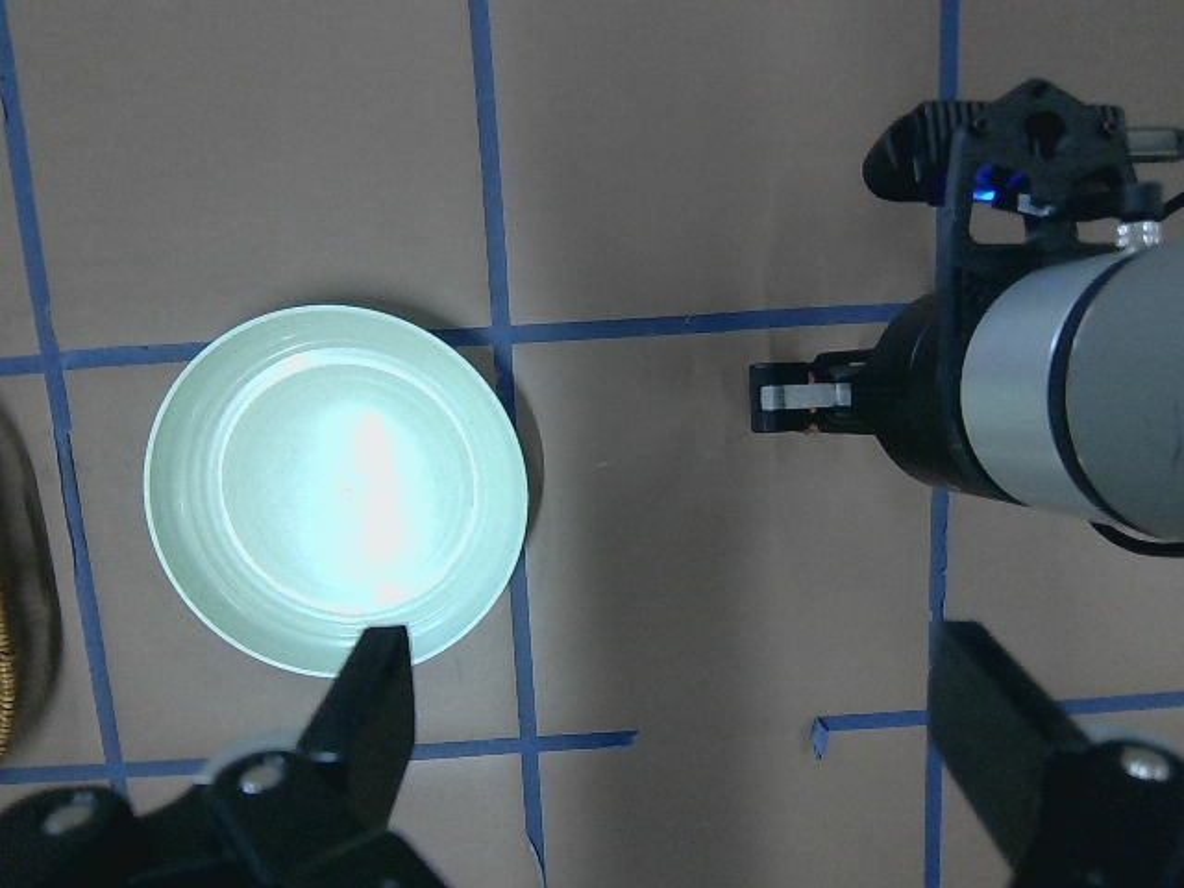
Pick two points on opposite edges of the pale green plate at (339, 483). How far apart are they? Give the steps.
True span: about 19.4 cm
Edge pixels: (146, 516), (522, 461)
Apparent span = sqrt((522 - 146)^2 + (516 - 461)^2) = 380 px
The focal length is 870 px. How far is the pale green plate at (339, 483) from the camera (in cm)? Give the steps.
Distance = focal length * true span / apparent span = 870 * 19.4 / 380 = 44.4 cm
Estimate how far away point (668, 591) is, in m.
0.488
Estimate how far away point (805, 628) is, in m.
0.495
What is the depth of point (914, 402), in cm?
27.9
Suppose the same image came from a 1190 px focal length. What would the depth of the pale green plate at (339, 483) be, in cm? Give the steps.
Distance = focal length * true span / apparent span = 1190 * 19.4 / 380 = 60.8 cm
